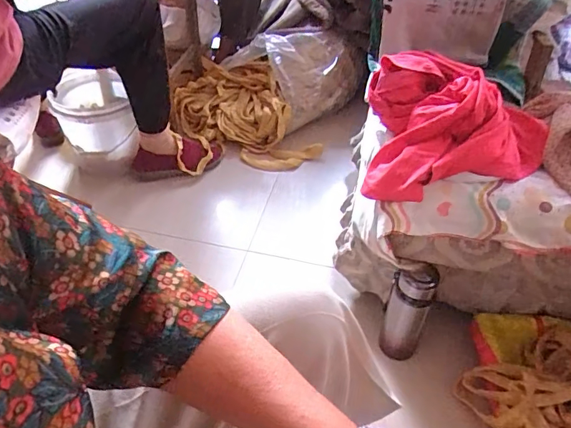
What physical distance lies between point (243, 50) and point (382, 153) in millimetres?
1033

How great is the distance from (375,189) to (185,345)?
432 millimetres

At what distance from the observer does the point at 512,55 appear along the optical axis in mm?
938

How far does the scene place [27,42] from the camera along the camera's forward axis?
833mm

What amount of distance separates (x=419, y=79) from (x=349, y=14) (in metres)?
0.983

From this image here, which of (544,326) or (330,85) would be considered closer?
(544,326)

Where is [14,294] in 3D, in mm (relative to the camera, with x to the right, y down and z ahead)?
(-134, 40, 230)

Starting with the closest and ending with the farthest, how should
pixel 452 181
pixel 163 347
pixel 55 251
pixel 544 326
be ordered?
pixel 55 251 < pixel 163 347 < pixel 452 181 < pixel 544 326

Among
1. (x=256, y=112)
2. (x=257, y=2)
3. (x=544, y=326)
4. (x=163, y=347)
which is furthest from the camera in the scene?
(x=257, y=2)

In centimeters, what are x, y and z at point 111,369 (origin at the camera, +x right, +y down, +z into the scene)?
(-11.6, 10.3, 30.9)

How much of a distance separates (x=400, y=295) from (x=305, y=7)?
1.184 meters

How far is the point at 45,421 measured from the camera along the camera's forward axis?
20.9 cm

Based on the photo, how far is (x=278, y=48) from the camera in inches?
57.98

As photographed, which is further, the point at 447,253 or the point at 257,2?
the point at 257,2

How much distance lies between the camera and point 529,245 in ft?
2.160

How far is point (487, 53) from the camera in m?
0.801

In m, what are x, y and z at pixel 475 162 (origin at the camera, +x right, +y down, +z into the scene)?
(0.266, -0.072, 0.652)

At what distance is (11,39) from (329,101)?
3.034 ft

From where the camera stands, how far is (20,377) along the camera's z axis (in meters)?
0.199

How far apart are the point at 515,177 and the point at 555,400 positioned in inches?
15.19

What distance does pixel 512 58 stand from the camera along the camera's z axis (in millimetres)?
944

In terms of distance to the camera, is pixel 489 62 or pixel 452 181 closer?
pixel 452 181

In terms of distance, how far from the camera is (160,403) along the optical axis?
40.1 cm
